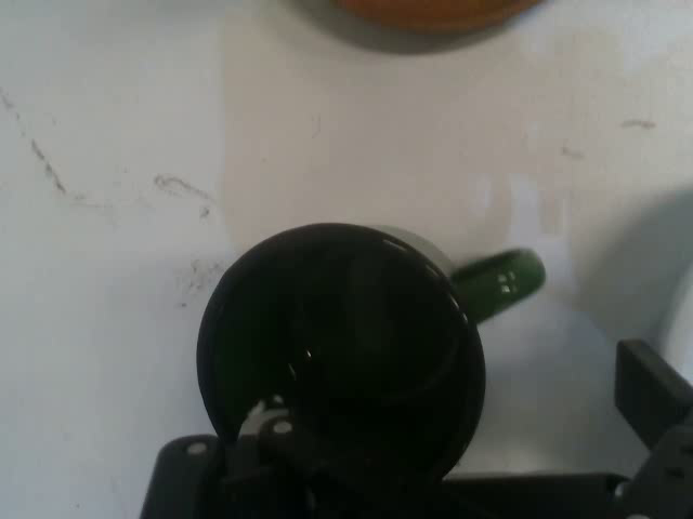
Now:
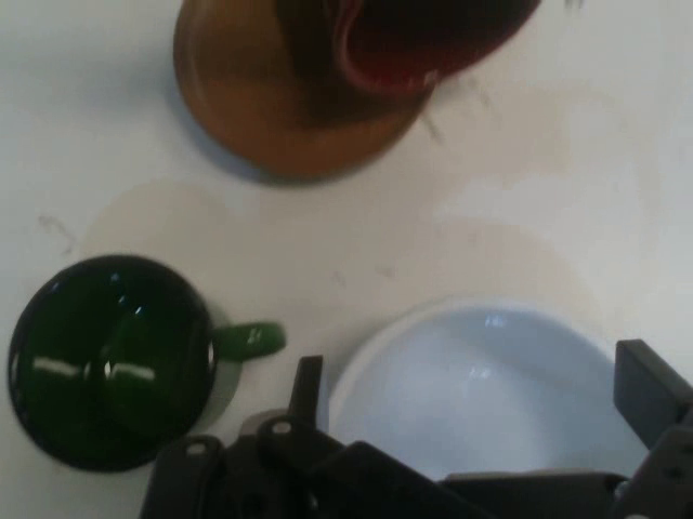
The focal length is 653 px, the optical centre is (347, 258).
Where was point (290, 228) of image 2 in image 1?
[483, 100]
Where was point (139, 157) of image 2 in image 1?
[247, 63]
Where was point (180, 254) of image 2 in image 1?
[344, 179]
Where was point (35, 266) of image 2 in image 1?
[174, 242]
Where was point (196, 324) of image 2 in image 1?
[433, 295]
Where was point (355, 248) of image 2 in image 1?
[587, 100]
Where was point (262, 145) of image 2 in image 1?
out of view
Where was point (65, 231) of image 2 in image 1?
[193, 190]
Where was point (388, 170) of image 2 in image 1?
out of view
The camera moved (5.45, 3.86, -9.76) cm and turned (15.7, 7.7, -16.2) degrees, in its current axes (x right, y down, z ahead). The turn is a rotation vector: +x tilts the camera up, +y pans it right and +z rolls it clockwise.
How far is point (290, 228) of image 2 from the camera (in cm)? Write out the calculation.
Match in image 1: (483, 100)
Lens distortion: small
Without the rotation = (483, 100) rotated by (-15.7, -7.7, 16.2) degrees = (404, 311)
Parallax in x = 404 - 290 = 114 px
Pixels from centre = 404 - 347 = 57 px
Depth = (focal length * move right - pixels from centre * move ahead) / parallax = (653 * 5.45 - 57 * (-9.76)) / 114 = (3558.85 - (-556.32)) / 114 = 4115.17 / 114 = 36.1 cm
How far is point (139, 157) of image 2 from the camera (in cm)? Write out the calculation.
Match in image 1: (247, 63)
Lens distortion: small
Without the rotation = (247, 63) rotated by (-15.7, -7.7, 16.2) degrees = (195, 211)
Parallax in x = 195 - 139 = 56 px
Pixels from centre = 195 - 347 = -152 px
Depth = (focal length * move right - pixels from centre * move ahead) / parallax = (653 * 5.45 - (-152) * (-9.76)) / 56 = (3558.85 - 1483.52) / 56 = 2075.33 / 56 = 37.1 cm
